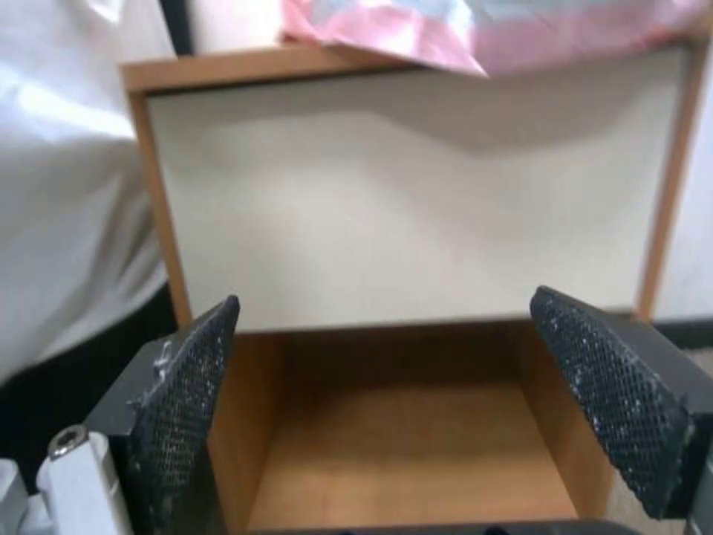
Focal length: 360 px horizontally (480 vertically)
Work out how far the point at x=339, y=221 is from the camera's viewpoint. Answer in a sentence.

Relative to the camera, the point at x=339, y=221 sits at a depth of 28.8 cm.

Depth estimate for the point at x=706, y=48, please. Tell me briefly.

The scene depth at the point at x=706, y=48 is 23.4 cm.

Please compare the point at x=245, y=30 and the point at x=227, y=157 and say which is nearer to the camera. Answer in a sentence.

In the comparison between the point at x=245, y=30 and the point at x=227, y=157, the closer to the camera is the point at x=227, y=157.

